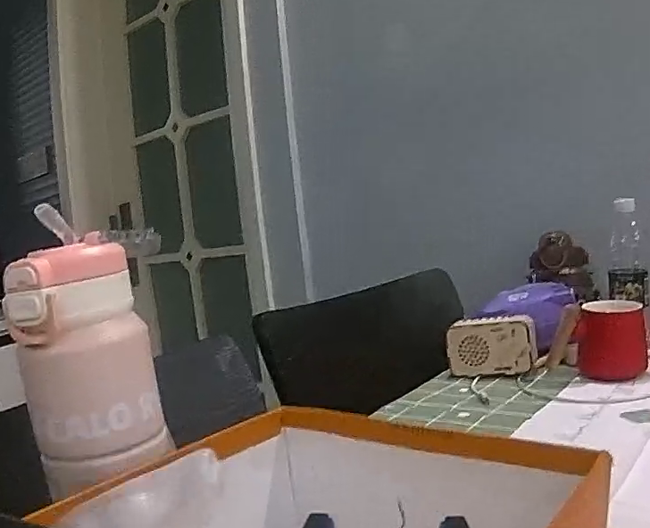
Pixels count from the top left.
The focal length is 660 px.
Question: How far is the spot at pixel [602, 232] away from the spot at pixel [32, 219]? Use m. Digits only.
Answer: 1.769

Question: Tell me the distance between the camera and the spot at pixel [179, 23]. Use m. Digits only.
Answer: 1.735

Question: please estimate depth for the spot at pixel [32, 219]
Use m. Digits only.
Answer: 2.076

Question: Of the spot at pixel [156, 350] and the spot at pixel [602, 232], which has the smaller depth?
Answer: spot at pixel [602, 232]

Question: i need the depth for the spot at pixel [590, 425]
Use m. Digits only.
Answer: 0.626

